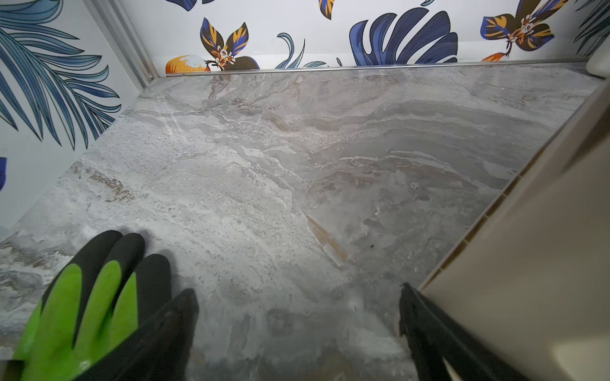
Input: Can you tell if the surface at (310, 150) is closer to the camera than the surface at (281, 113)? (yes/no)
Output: Yes
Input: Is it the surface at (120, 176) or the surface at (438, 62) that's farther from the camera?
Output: I think the surface at (438, 62).
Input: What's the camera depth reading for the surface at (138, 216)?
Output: 196mm, roughly.
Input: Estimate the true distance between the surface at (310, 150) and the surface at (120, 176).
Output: The distance is about 209mm.
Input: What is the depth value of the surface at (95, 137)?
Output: Around 327mm.
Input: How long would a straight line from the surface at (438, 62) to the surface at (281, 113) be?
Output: Best guess: 334mm.
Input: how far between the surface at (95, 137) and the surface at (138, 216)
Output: 231mm
